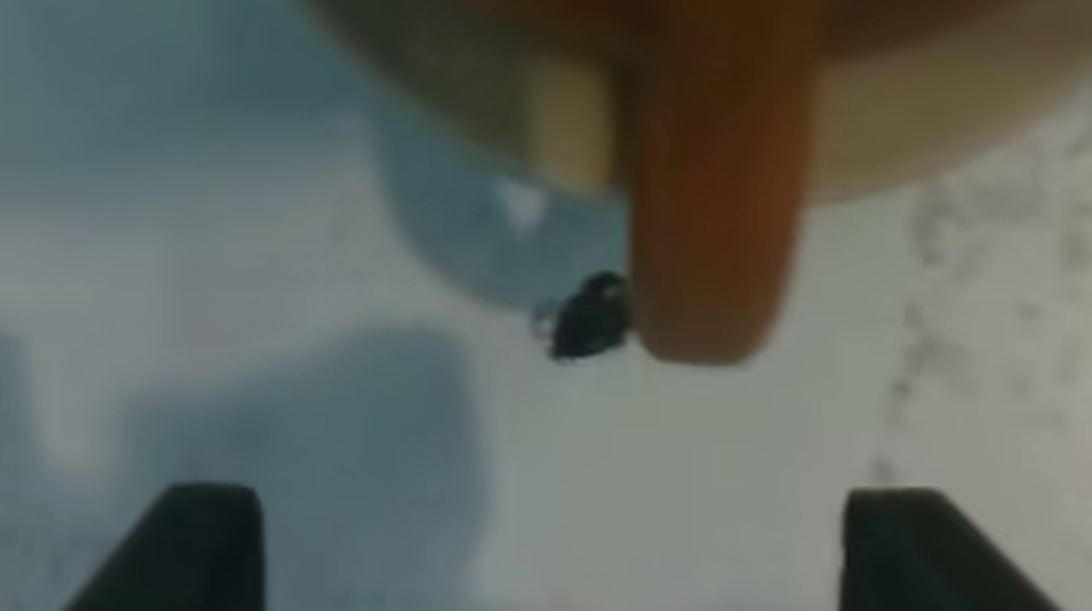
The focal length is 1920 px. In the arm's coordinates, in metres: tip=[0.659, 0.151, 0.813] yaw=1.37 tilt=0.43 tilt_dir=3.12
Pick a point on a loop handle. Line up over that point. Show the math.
Loop handle: pixel (717, 179)
Spot straight below the gripper: (599, 408)
Error right in the picture ≈ 0.011 m
Error up in the picture ≈ 0.024 m
Picture right, in the arm's axes = (cos(yaw), sin(yaw)) = (cos(1.37), sin(1.37)) = (0.199, 0.980)
Picture up, in the arm's axes = (-sin(yaw), cos(yaw)) = (-0.980, 0.199)
Move = error right × picture right + error up × picture up = 0.011 × (0.199, 0.980) + 0.024 × (-0.980, 0.199) = (-0.021, 0.016) m
Goal = tip + move = (0.659, 0.151) + (-0.021, 0.016) = (0.638, 0.167) m
Distance to move = √((-0.021)² + 0.016²) = 0.026 m
Lined up to begin with (within 0.02 m)? 0.026 ≥ 0.02, so no
